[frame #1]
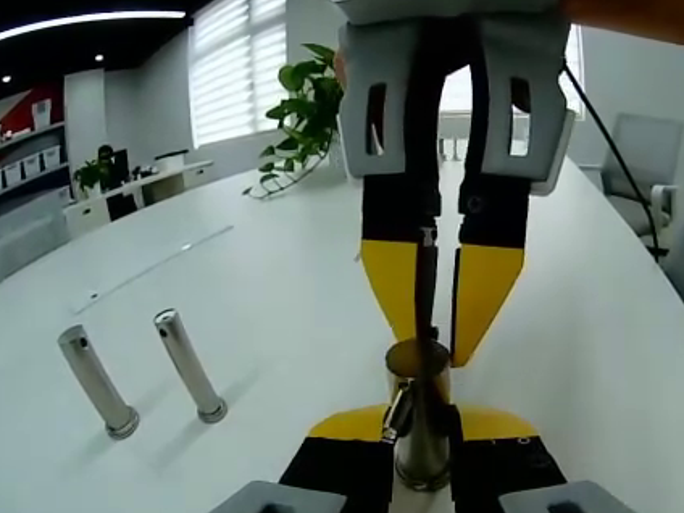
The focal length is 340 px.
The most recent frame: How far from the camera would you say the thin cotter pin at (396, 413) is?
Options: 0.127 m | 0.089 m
0.089 m
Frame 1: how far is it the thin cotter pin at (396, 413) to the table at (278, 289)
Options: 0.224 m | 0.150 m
0.224 m
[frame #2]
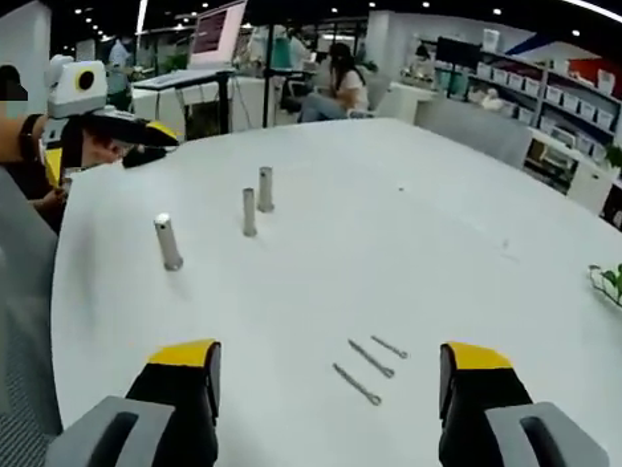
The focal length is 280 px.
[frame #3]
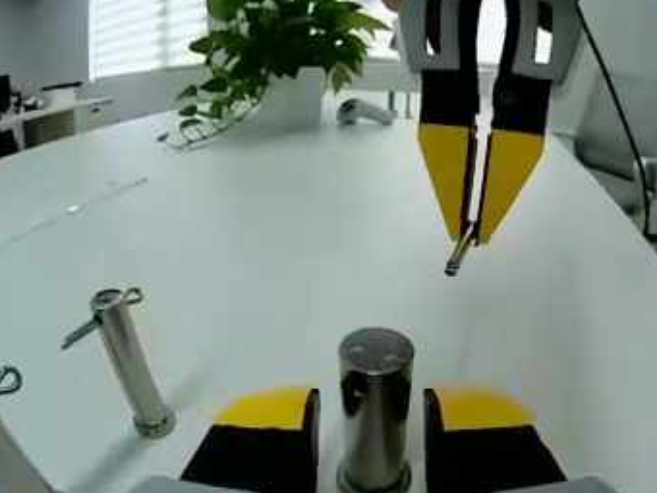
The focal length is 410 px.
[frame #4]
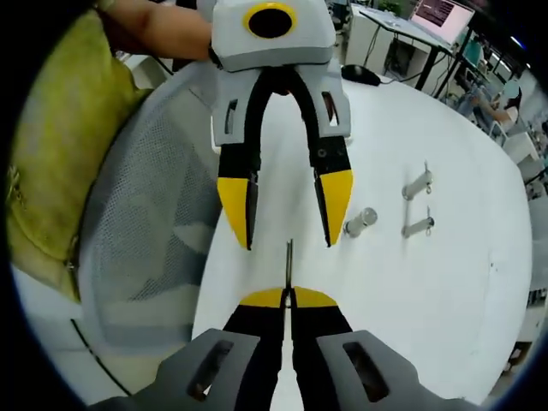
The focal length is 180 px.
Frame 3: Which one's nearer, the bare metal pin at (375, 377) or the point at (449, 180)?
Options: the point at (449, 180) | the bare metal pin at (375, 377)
the bare metal pin at (375, 377)
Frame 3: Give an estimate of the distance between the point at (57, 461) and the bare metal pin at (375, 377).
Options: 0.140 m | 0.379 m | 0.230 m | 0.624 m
0.140 m
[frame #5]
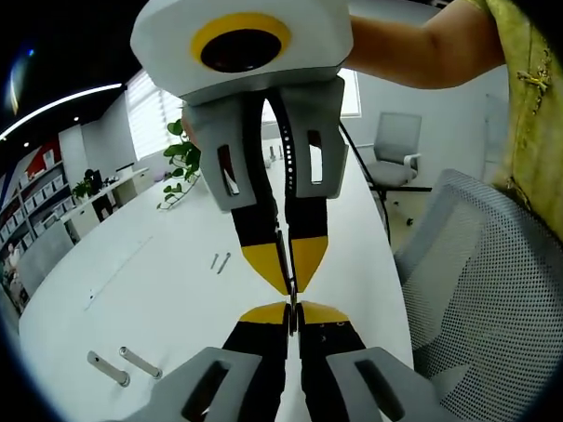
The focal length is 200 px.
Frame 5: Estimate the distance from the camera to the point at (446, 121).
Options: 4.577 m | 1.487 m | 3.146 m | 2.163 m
1.487 m
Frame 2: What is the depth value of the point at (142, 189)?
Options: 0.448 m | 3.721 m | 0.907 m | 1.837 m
0.448 m
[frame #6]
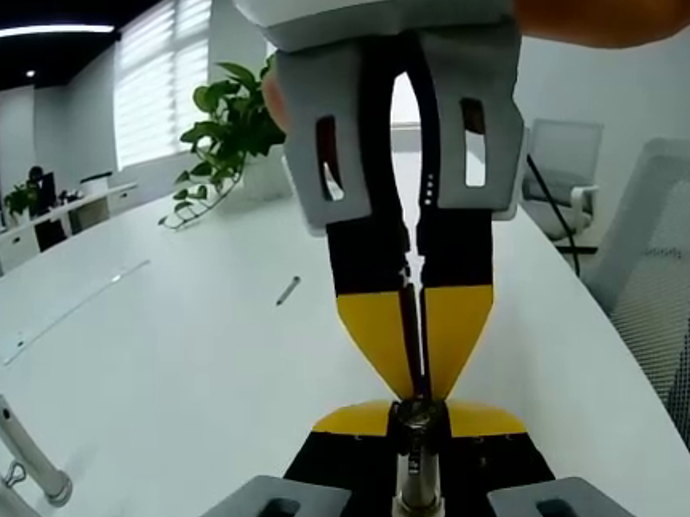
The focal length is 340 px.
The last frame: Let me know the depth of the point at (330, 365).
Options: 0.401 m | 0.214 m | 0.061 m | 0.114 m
0.214 m
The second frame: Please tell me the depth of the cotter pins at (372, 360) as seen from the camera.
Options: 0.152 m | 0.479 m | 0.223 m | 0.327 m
0.223 m
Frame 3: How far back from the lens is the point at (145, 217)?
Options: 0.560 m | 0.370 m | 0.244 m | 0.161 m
0.370 m
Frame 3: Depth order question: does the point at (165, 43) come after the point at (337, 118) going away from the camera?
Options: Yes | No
Yes
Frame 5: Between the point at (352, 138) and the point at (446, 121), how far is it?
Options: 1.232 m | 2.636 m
1.232 m
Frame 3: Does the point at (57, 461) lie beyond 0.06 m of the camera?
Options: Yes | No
Yes
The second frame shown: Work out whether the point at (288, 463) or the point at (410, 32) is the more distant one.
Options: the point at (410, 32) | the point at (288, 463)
the point at (410, 32)
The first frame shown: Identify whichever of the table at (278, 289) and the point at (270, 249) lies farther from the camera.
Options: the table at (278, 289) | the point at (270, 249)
the point at (270, 249)
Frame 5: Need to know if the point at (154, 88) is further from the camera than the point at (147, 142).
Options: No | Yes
No
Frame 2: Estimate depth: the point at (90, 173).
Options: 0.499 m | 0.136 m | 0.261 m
0.499 m
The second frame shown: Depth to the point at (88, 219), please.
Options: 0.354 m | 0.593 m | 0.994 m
0.354 m
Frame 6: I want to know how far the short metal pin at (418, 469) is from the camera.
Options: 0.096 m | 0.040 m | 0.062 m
0.096 m
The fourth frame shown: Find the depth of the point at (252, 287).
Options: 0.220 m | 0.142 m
0.220 m
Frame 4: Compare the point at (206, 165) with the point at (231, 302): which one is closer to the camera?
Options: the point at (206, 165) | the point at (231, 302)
the point at (231, 302)
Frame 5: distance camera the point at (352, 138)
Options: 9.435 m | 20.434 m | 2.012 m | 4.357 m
2.012 m
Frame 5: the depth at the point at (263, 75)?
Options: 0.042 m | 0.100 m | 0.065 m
0.065 m
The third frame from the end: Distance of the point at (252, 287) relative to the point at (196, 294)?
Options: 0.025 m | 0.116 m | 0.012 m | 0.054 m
0.116 m
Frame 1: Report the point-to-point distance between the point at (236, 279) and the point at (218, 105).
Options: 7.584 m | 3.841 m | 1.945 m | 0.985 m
3.841 m
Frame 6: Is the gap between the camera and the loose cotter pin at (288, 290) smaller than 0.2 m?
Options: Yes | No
No
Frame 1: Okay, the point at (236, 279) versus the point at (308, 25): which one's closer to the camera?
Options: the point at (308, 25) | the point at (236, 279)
the point at (236, 279)
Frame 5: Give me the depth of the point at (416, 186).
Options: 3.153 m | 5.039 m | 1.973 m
1.973 m
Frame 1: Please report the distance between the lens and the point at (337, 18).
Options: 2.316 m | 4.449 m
2.316 m
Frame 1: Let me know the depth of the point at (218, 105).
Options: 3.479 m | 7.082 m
3.479 m
